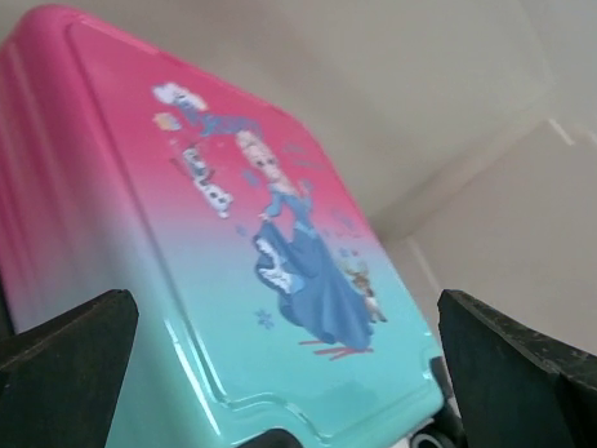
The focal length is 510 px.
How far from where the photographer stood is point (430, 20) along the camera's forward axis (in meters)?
0.768

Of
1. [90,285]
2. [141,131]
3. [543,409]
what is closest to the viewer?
[543,409]

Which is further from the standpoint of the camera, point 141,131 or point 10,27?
point 10,27

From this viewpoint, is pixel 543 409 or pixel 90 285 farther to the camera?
pixel 90 285

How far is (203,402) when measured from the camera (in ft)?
0.819

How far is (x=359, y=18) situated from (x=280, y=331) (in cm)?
55.1

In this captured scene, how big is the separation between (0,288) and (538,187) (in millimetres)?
931

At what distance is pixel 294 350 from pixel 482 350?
23.2cm

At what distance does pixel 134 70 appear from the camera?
0.394 meters

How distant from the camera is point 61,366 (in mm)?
108

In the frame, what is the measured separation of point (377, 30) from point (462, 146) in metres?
0.343

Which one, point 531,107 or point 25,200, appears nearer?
point 25,200

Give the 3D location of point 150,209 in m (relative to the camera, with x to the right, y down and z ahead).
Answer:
(-0.088, -0.009, 0.306)

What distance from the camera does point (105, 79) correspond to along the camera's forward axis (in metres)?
0.353

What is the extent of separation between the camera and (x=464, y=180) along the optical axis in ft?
3.498

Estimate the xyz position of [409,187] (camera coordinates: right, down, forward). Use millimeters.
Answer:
(230, -75, 1059)

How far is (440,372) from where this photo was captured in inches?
20.21

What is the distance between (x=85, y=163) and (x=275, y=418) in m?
0.182

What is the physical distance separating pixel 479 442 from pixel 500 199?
985mm

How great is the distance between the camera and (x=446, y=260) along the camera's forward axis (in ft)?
3.524

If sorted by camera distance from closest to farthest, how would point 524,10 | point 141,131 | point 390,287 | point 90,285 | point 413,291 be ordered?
point 90,285, point 141,131, point 390,287, point 524,10, point 413,291

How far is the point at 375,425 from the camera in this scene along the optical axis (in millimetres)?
357

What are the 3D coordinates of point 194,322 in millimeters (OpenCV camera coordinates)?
(-56, 53, 277)
